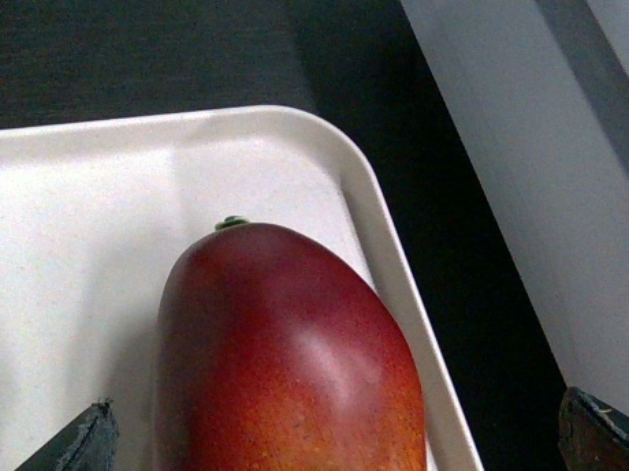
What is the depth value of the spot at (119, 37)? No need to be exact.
21 cm
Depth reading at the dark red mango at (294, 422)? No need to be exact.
10 cm
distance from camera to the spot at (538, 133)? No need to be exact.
16 cm
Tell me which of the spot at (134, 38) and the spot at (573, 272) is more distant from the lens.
the spot at (134, 38)
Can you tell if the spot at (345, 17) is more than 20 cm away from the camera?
yep
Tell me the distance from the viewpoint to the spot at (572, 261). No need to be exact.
15 cm
